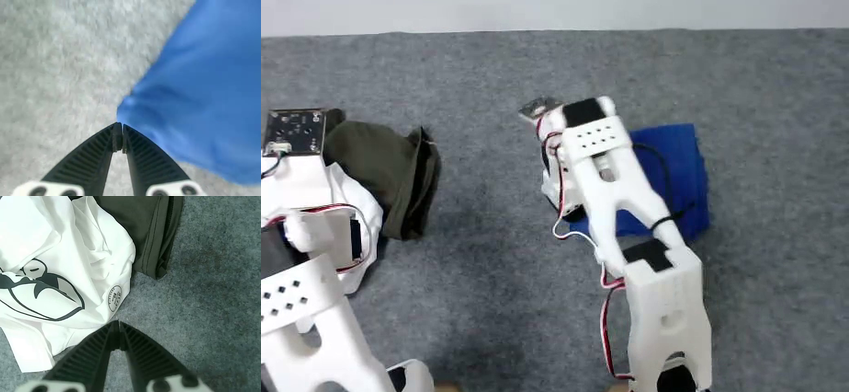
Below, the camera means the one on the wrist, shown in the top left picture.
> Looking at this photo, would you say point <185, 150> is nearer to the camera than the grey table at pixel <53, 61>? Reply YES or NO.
NO
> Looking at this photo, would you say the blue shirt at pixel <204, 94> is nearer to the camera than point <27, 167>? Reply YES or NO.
YES
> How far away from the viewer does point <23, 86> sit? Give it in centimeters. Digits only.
15.3
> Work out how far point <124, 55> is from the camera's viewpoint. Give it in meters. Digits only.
0.136
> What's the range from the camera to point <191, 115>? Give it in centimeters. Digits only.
15.9
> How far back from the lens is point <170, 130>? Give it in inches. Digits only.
6.6
